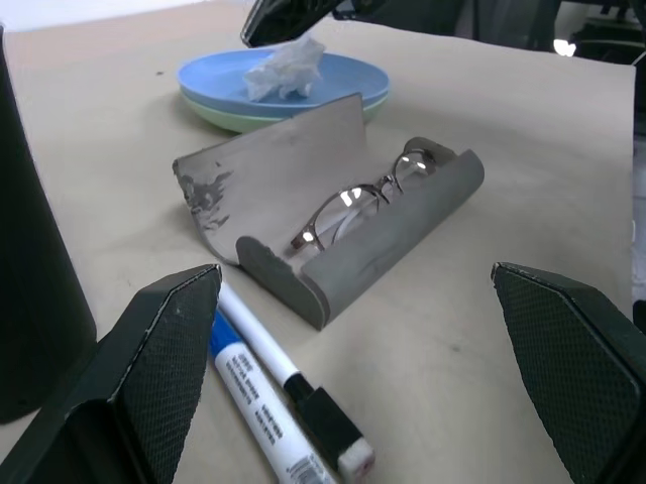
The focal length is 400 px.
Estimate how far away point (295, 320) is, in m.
0.165
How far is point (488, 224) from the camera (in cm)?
22.7
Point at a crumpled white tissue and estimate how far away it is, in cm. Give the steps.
Location: (284, 71)
Endpoints: (272, 54), (305, 96)
Span in pixels = √((305 − 272)² + (96 − 54)²) = 53 px
True span ≈ 4.3 cm
Depth = focal length × true span / span in pixels = 400 × 4.3 / 53 = 32.5 cm
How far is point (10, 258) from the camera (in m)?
0.108
